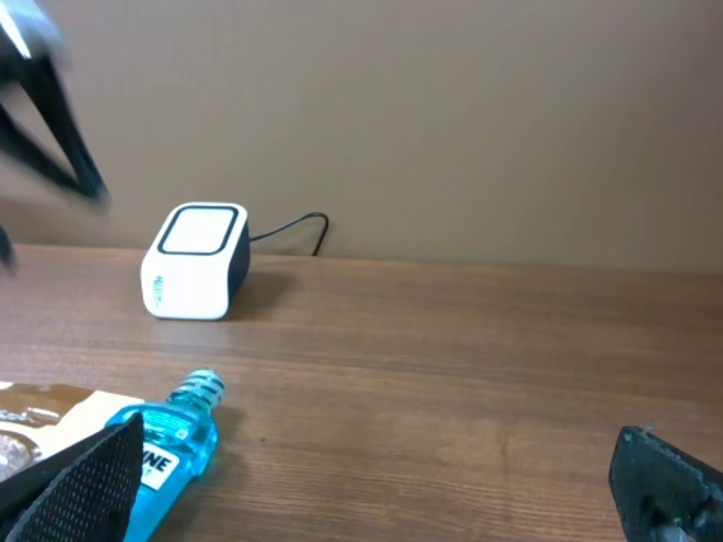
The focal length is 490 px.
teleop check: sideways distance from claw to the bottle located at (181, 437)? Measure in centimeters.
left by 12.1 centimeters
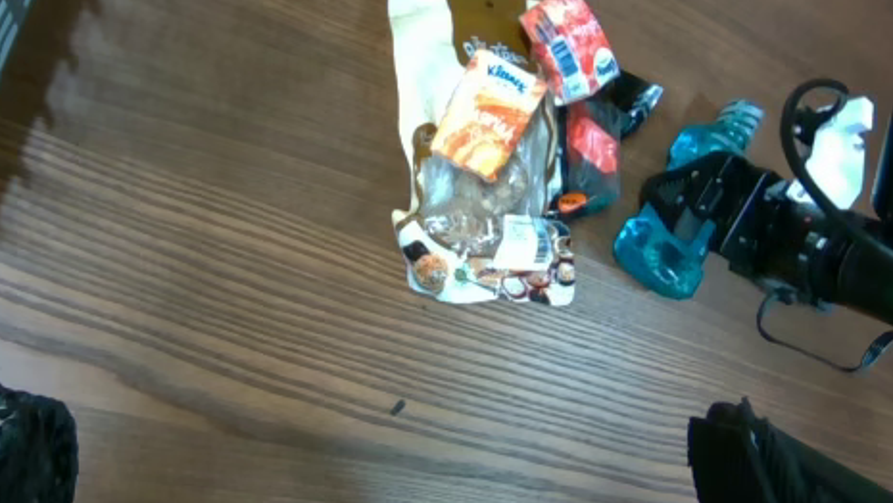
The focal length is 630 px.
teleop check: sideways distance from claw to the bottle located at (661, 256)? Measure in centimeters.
right by 20.7 centimeters
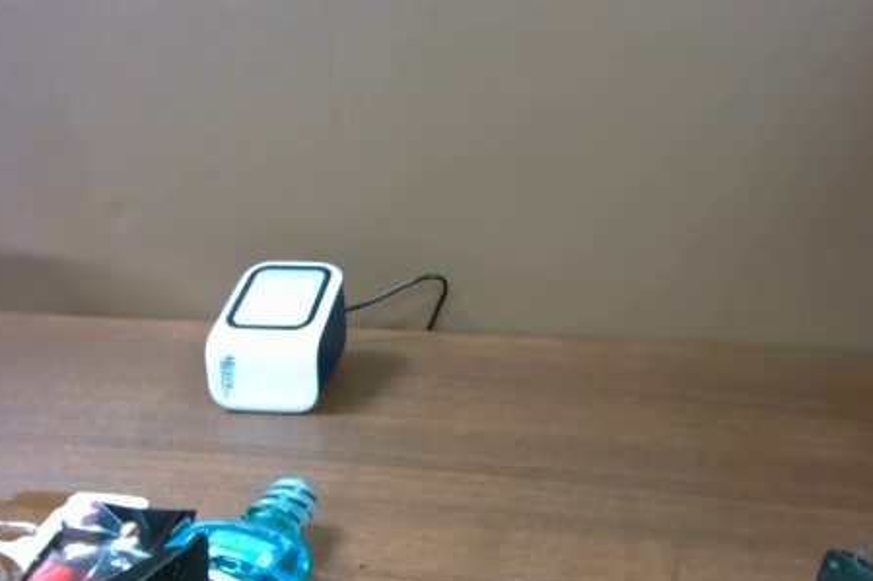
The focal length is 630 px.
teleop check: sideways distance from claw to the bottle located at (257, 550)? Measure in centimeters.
left by 12.3 centimeters
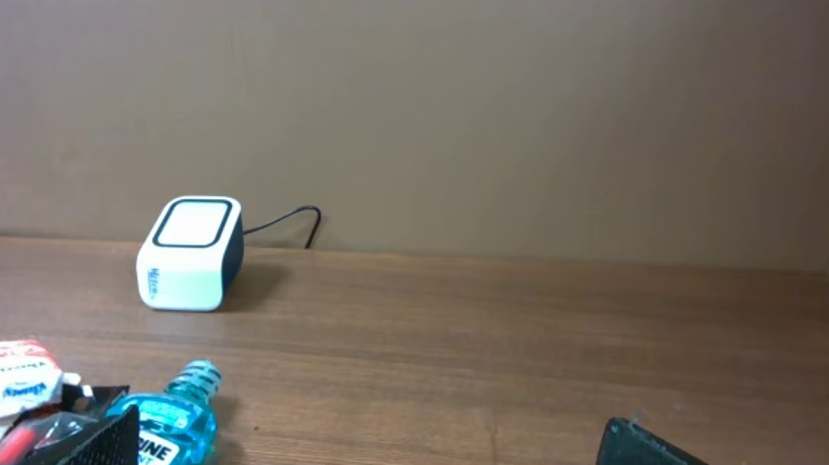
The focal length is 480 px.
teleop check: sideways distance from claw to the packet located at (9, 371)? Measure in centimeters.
left by 24.8 centimeters
